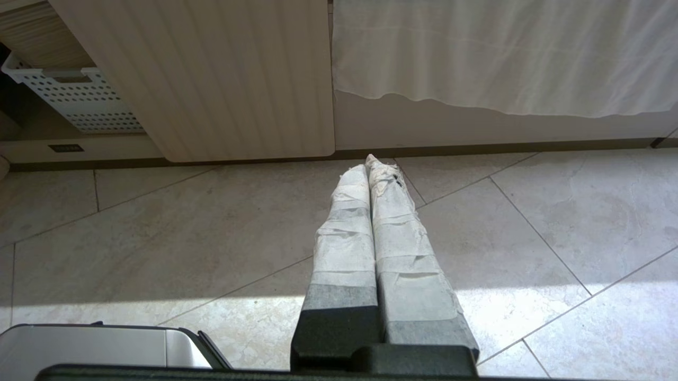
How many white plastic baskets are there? There is one white plastic basket.
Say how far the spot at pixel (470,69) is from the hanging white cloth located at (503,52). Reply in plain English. Looks like 6.1 centimeters.
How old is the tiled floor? I can't tell the floor's age from the photo.
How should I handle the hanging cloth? Pinch it gently near its lower edge and avoid pulling hard, so it doesn't tear or come down.
